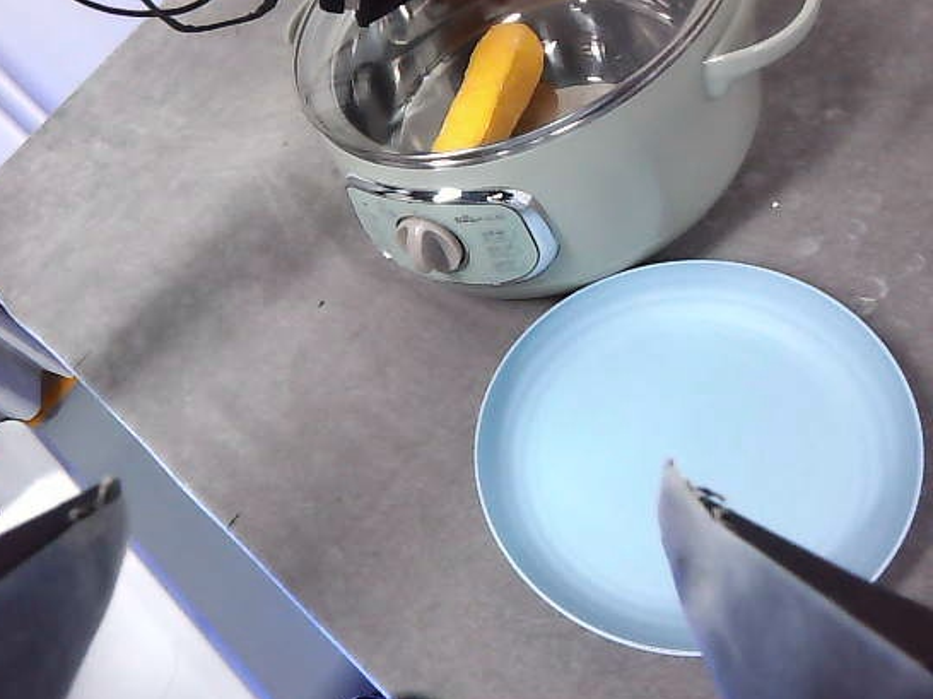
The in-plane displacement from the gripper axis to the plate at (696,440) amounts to 14.8 cm to the right and 10.8 cm down.
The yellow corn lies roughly 37.9 cm from the fingertips.
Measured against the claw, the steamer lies right.
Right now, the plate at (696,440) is 29.3 cm from the gripper tips.
